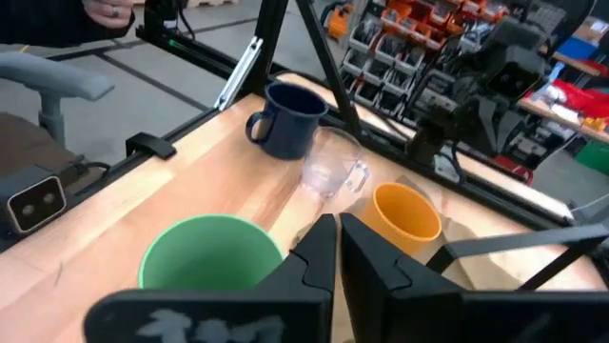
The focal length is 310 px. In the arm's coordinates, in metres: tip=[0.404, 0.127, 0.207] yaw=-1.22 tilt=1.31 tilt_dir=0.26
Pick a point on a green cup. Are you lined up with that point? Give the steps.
Green cup: pixel (209, 252)
Going straight down, the gripper lands: below the image
Error right in the image ≈ -0.047 m
Error up in the image ≈ 0.070 m
Image right, in the arm's axes = (cos(yaw), sin(yaw)) = (cos(-1.22), sin(-1.22)) = (0.344, -0.939)
Image up, in the arm's axes = (-sin(yaw), cos(yaw)) = (0.939, 0.344)
Move = error right × image right + error up × image up = -0.047 × (0.344, -0.939) + 0.070 × (0.939, 0.344) = (0.050, 0.068) m
Goal = tip + move = (0.404, 0.127) + (0.050, 0.068) = (0.454, 0.195) m
Length of the move = √(0.050² + 0.068²) = 0.084 m
Lined up (within 0.02 m)? 0.084 ≥ 0.02, so no
